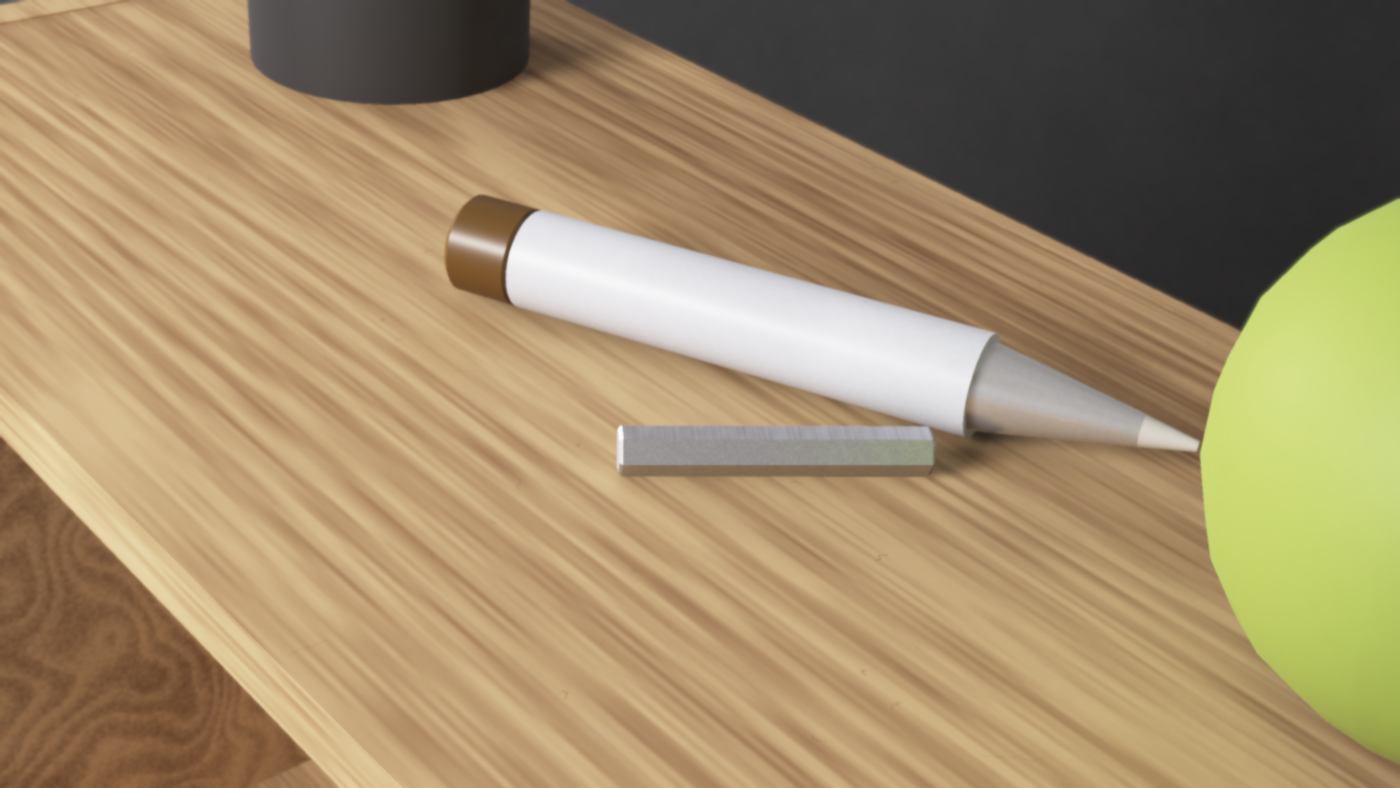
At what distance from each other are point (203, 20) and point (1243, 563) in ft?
0.958

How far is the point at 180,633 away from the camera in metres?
0.538

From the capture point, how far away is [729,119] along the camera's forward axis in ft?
1.346

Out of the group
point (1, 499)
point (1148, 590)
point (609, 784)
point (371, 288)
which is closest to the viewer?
point (609, 784)

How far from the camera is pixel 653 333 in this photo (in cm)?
31.7

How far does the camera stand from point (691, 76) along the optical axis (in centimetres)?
43.0

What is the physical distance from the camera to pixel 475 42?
0.408 m

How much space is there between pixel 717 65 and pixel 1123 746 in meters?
0.735

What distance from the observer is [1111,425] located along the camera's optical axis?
29.3 centimetres

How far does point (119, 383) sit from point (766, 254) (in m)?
0.116

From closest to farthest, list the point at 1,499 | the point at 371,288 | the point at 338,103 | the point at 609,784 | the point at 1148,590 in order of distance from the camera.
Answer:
the point at 609,784, the point at 1148,590, the point at 371,288, the point at 338,103, the point at 1,499

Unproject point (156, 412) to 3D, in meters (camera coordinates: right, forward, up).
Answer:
(-0.082, 0.298, -0.003)

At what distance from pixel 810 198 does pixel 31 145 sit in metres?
0.149

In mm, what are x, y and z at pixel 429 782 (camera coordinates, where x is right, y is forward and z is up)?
(-32, 232, -45)

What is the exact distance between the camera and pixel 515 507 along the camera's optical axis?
0.282m

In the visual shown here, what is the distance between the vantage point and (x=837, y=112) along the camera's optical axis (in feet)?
3.051

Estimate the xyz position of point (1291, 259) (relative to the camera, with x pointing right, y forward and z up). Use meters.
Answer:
(0.255, 0.855, 0.058)

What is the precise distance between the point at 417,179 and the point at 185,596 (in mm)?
129

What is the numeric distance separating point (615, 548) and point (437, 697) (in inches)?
1.57

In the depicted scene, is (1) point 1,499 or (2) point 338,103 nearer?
(2) point 338,103

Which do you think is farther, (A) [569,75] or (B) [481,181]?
(A) [569,75]

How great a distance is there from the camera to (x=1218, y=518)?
23.6 centimetres

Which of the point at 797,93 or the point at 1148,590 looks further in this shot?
the point at 797,93
